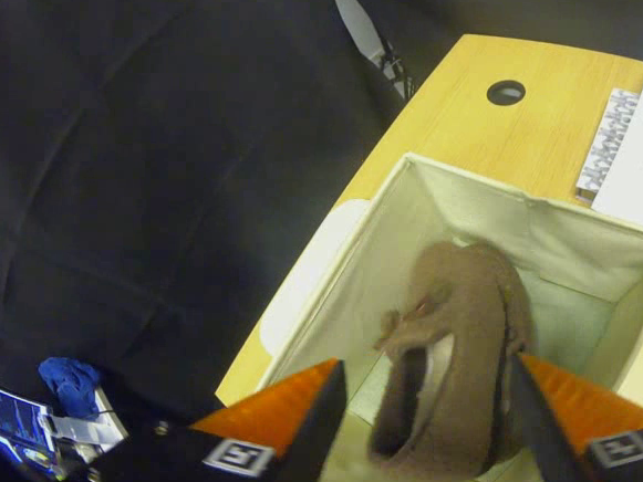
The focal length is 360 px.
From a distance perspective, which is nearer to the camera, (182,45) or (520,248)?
(520,248)

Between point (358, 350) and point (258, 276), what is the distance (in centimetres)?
71.1

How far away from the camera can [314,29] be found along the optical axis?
2.378 feet

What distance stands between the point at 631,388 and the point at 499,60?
57.2 cm

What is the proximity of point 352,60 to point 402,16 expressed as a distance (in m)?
0.200

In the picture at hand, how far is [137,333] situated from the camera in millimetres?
793

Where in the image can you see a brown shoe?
(450, 327)

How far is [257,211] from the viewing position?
903 mm

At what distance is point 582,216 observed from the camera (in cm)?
16.5

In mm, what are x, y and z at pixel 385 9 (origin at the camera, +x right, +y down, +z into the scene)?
(106, -620, 681)

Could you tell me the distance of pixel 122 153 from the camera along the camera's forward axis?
645 millimetres

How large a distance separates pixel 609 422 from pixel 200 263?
0.878m

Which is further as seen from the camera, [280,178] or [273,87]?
[280,178]

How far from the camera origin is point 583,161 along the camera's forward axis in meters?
0.330

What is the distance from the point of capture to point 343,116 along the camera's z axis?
2.997 ft

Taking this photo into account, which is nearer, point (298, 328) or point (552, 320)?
point (298, 328)

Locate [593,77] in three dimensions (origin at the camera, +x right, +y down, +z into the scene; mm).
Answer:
(368, -271, 357)

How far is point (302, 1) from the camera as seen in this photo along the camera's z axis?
66.3 cm

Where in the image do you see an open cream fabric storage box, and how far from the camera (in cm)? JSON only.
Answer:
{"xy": [594, 251], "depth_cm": 19.2}
